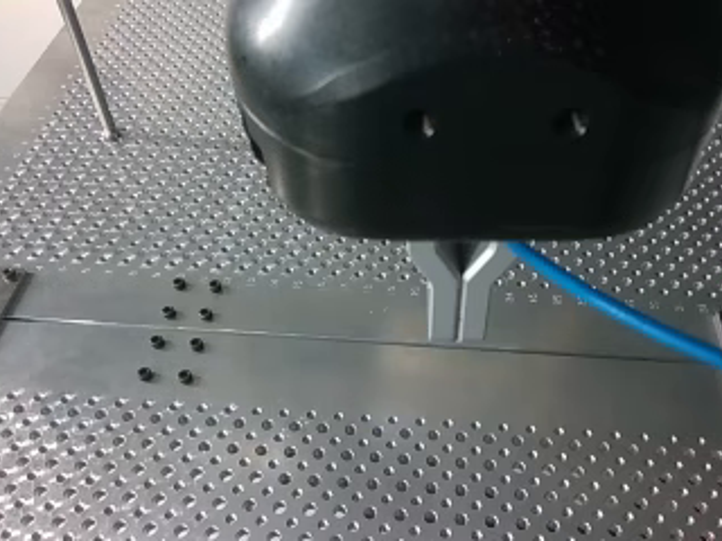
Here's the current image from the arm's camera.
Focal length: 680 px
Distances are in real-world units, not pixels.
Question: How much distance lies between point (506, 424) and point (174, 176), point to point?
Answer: approximately 399 millimeters

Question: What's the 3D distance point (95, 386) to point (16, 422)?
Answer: approximately 56 millimeters

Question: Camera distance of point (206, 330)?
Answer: approximately 555 millimeters

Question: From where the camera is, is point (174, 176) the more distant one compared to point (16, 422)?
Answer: yes

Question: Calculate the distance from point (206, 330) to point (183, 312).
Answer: approximately 28 millimeters

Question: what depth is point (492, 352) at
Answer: approximately 531 millimeters

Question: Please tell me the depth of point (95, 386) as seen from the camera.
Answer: approximately 523 millimeters

